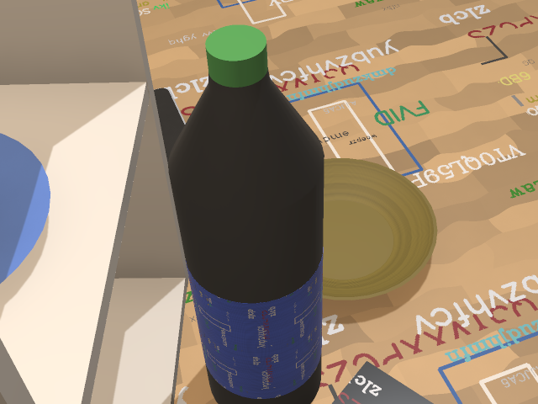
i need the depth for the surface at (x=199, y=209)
41.4 cm
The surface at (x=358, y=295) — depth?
62.6 cm
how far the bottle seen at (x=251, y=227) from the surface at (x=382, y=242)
29.5 cm
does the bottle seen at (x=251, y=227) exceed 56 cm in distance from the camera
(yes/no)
No
